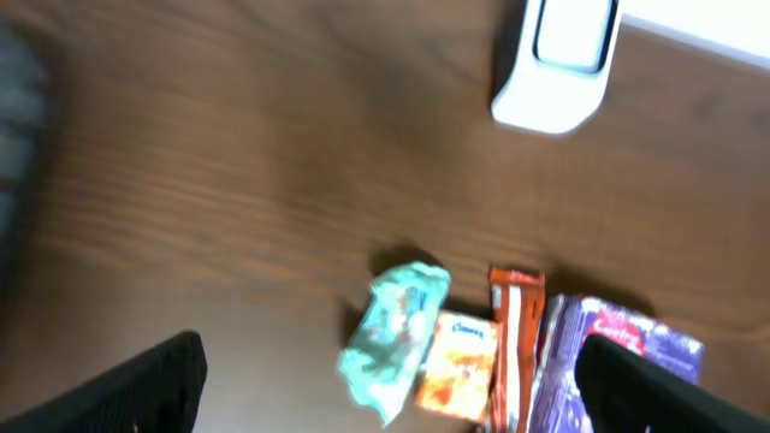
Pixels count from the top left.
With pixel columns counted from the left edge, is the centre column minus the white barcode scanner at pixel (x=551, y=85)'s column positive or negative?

negative

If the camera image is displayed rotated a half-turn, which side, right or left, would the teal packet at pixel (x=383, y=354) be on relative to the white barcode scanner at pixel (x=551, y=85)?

right

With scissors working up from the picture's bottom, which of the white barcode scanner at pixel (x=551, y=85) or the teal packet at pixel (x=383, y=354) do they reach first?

the teal packet

